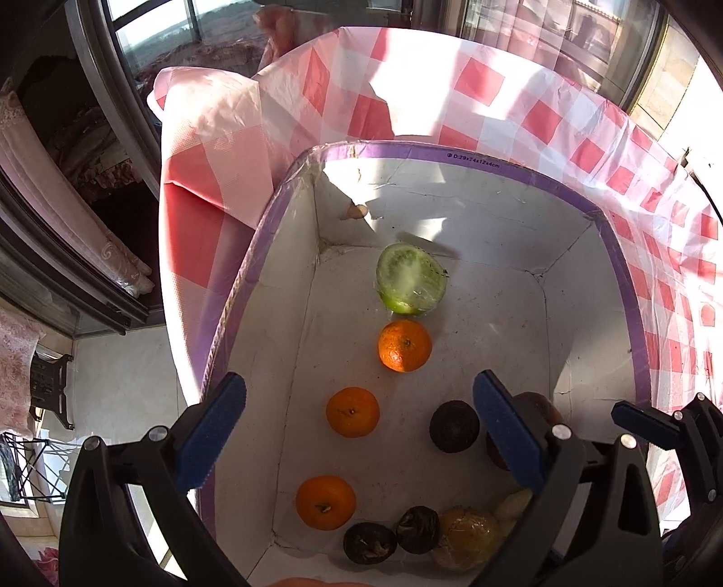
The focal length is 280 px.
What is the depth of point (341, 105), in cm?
25.7
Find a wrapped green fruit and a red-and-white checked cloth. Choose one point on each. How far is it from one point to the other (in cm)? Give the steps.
Wrapped green fruit: pixel (411, 280), depth ≈ 22.0 cm
Red-and-white checked cloth: pixel (497, 89), depth ≈ 25.5 cm
Gap across the image ≈ 29.3 cm
Depth gap = 25.5 - 22.0 = 3.5 cm
Total distance = √(gap across the image² + depth gap²) = √(29.3² + 3.5²) = 29.5 cm
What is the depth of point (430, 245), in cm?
25.7
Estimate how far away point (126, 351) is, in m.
0.924
